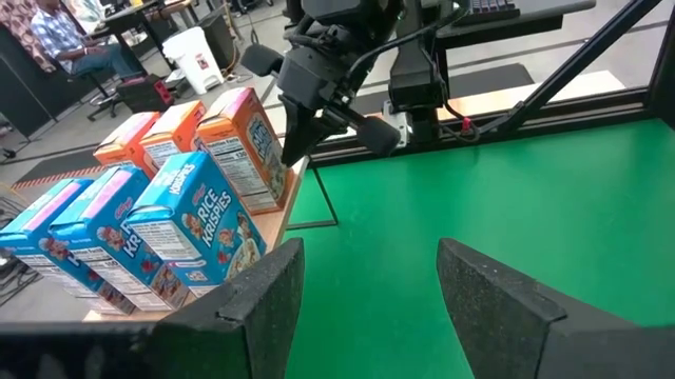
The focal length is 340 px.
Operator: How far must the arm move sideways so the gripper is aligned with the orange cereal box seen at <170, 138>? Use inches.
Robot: 7.0in to the left
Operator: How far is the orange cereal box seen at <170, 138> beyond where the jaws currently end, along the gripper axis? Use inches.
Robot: 9.3in
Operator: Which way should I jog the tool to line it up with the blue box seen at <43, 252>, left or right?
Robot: left
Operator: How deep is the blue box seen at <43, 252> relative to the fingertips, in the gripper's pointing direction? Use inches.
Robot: 5.6in
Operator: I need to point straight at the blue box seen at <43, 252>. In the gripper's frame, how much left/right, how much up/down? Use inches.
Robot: 9.8in to the left, then 3.3in down
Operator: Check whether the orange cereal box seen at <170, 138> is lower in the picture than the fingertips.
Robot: no
